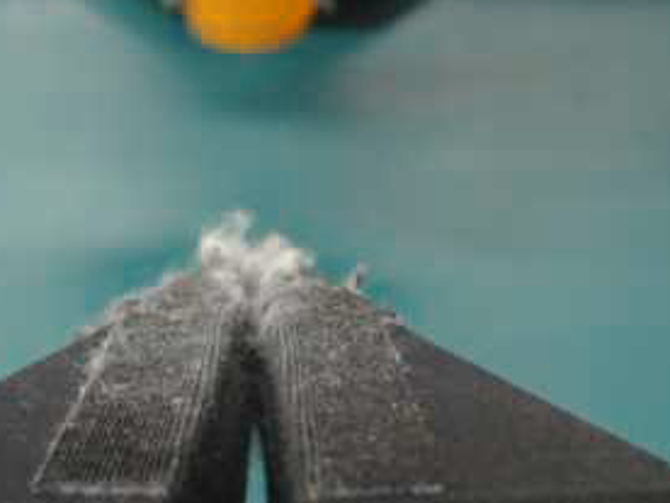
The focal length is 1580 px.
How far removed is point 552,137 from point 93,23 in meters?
0.184

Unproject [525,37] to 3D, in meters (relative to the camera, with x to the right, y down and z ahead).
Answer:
(0.075, -0.084, 0.623)

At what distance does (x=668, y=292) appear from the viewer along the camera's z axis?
491mm

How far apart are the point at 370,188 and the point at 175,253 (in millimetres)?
76

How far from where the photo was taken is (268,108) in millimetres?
565

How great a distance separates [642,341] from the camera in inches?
18.48

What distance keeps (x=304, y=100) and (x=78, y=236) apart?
11.6 cm

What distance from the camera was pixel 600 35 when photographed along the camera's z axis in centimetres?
62.9

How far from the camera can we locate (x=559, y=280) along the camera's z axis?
0.492m

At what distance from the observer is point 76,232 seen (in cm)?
49.4

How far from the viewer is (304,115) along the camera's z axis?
22.20 inches

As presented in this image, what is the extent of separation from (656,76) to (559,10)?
0.059 metres

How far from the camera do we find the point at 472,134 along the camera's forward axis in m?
0.561

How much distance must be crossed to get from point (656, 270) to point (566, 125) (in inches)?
3.50

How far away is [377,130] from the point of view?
55.9 centimetres

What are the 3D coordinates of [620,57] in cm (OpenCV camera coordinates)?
(11.1, -7.5, 61.7)

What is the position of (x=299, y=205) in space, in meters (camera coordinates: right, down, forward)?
(-0.012, -0.015, 0.516)

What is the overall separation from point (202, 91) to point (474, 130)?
3.91 inches
